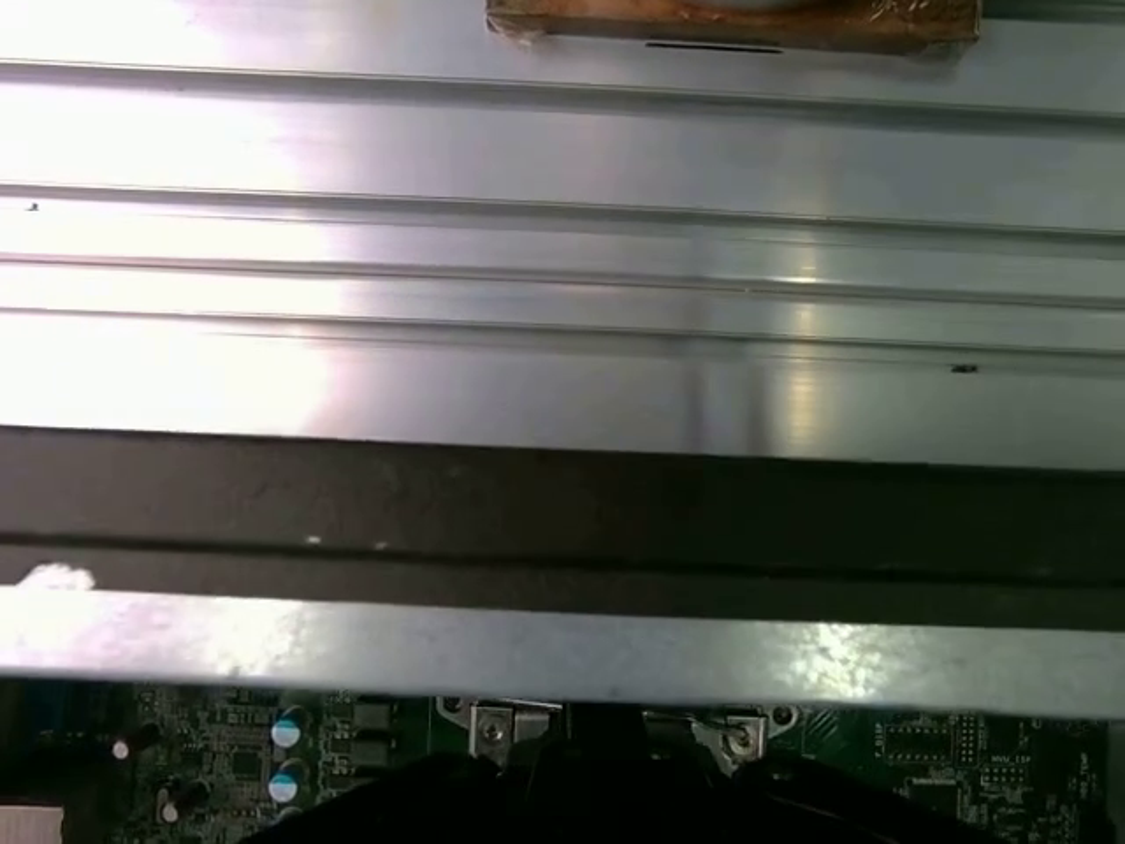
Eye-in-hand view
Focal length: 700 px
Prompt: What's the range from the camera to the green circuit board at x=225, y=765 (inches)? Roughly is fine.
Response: 8 in

